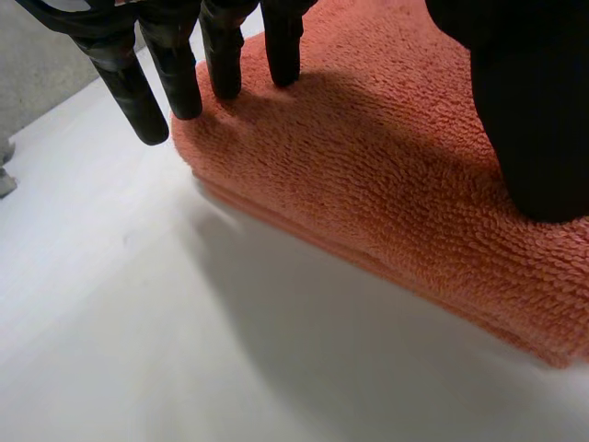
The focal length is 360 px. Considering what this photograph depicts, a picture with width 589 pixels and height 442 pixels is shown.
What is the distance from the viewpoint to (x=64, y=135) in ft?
1.398

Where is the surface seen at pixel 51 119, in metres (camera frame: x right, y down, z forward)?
(-0.362, -0.156, 0.532)

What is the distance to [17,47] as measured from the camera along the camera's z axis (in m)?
0.543

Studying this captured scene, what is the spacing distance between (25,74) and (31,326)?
536mm

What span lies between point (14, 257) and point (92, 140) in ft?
0.508

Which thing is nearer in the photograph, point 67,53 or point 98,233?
point 98,233

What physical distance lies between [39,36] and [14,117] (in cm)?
13.3

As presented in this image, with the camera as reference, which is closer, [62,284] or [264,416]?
[264,416]

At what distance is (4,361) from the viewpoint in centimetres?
19.0

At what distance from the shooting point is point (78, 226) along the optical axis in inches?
10.20

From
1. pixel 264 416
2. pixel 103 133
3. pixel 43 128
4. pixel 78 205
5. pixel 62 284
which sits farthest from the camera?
pixel 43 128

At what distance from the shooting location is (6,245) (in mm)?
281

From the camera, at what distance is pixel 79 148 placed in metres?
0.369

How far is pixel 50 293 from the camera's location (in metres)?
0.217

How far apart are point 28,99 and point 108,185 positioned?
44.1 centimetres

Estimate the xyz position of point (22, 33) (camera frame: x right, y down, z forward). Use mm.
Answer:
(-410, -286, 539)

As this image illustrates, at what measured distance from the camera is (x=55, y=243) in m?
0.255

